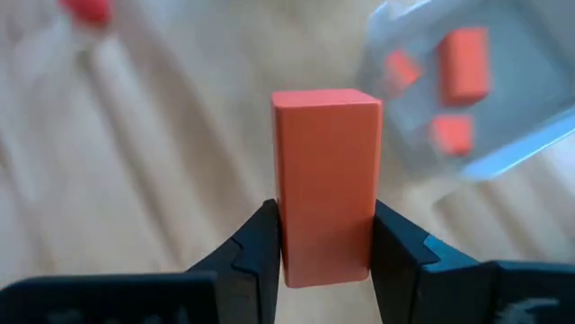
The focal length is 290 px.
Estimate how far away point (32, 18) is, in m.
0.290
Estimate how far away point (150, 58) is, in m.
0.284
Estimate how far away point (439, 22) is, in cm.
28.2
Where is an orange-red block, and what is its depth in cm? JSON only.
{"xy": [325, 171], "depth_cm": 8.3}
